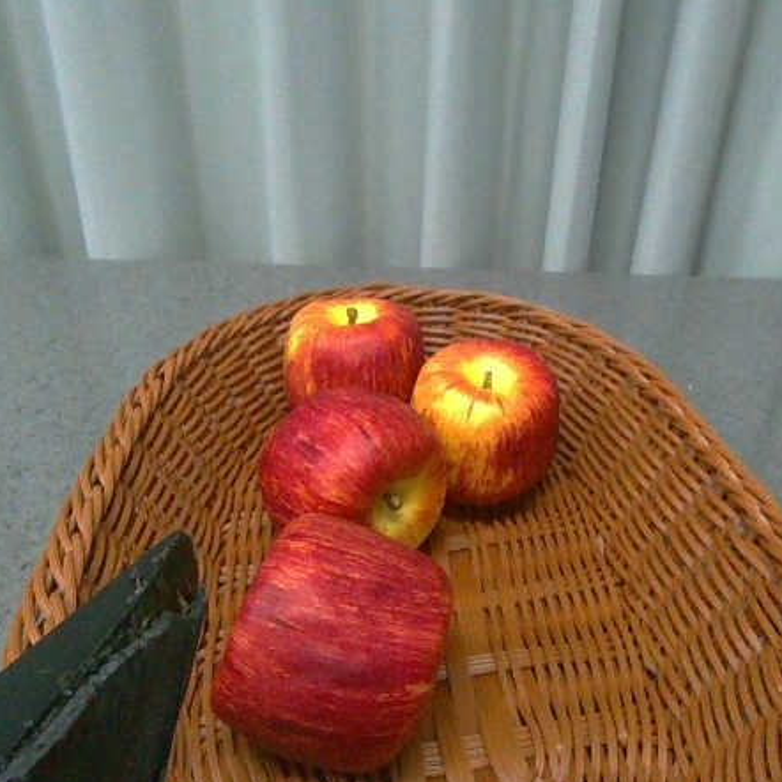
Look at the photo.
The gripper is lined up with the brown wicker basket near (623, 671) once it moves 0.064 meters to the right and 0.141 meters down.
The axial distance from the jaws to the brown wicker basket is 0.088 meters.
The lateral offset of the red apple near (485, 393) from the gripper fingertips is 0.020 meters to the right.
The red apple near (485, 393) appears at a camera distance of 0.293 meters.
